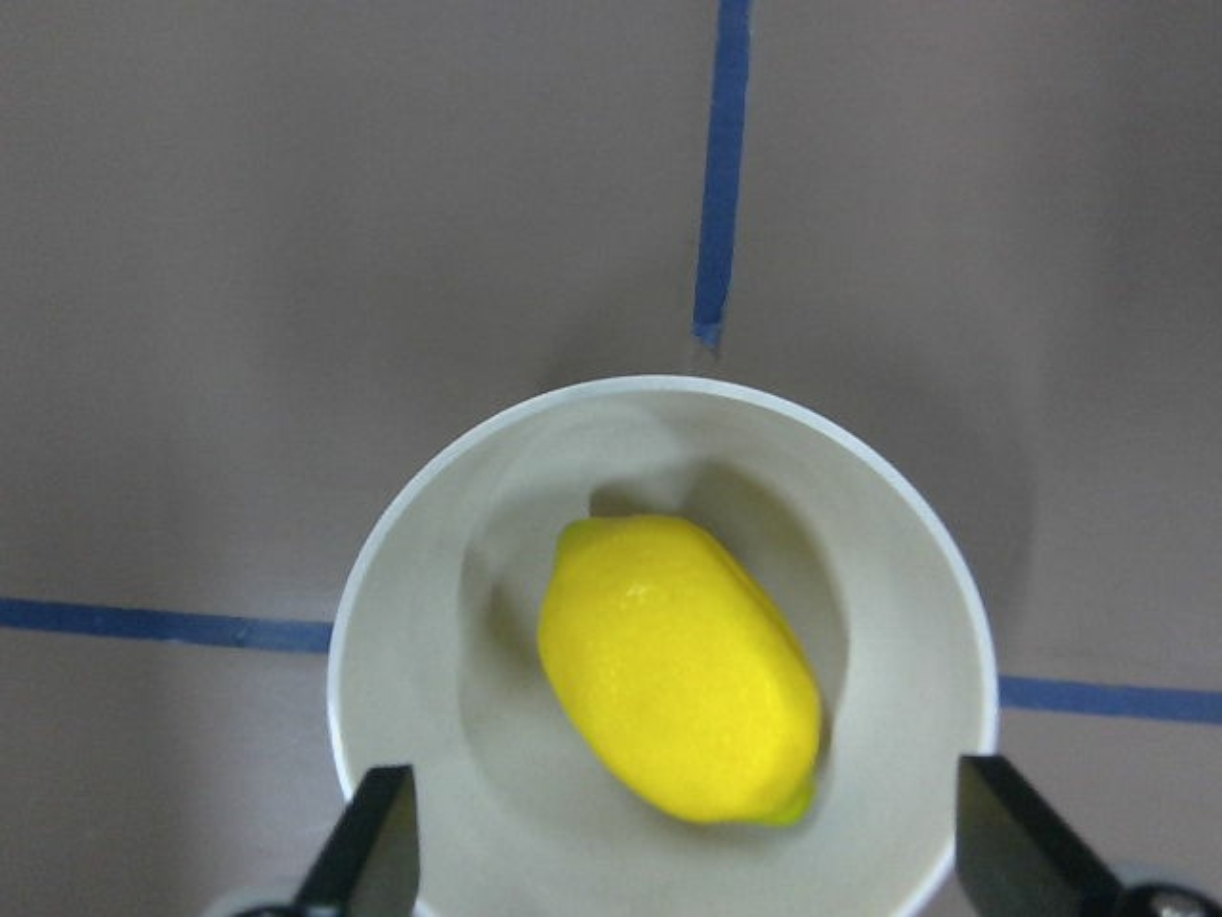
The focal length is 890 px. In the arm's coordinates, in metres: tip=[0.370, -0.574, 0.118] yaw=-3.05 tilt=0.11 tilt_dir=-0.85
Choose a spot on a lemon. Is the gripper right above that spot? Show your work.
Lemon: at (678, 667)
Spot straight below the gripper: (680, 697)
Offset right in the picture: about 0.000 m
Offset up in the picture: about 0.007 m
Picture right, in the arm's axes = (cos(yaw), sin(yaw)) = (cos(-3.05), sin(-3.05)) = (-0.996, -0.091)
Picture up, in the arm's axes = (-sin(yaw), cos(yaw)) = (0.091, -0.996)
Move = offset right * picture right + offset up * picture up = 0.000 * (-0.996, -0.091) + 0.007 * (0.091, -0.996) = (0.001, -0.007) m
New position = tip + move = (0.370, -0.574) + (0.001, -0.007) = (0.371, -0.581) m
Distance to move = sqrt(0.001^2 + (-0.007)^2) = 0.007 m
Lined up (within 0.02 m)? 0.007 < 0.02, so yes
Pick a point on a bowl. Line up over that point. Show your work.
Bowl: at (659, 394)
Spot straight below the gripper: (680, 697)
Offset right in the picture: about -0.003 m
Offset up in the picture: about 0.071 m
Picture right, in the arm's axes = (cos(yaw), sin(yaw)) = (cos(-3.05), sin(-3.05)) = (-0.996, -0.091)
Picture up, in the arm's axes = (-sin(yaw), cos(yaw)) = (0.091, -0.996)
Move = offset right * picture right + offset up * picture up = -0.003 * (-0.996, -0.091) + 0.071 * (0.091, -0.996) = (0.009, -0.070) m
New position = tip + move = (0.370, -0.574) + (0.009, -0.070) = (0.379, -0.644) m
Distance to move = sqrt(0.009^2 + (-0.070)^2) = 0.071 m
Lined up to begin with (within 0.02 m)? 0.071 >= 0.02, so no
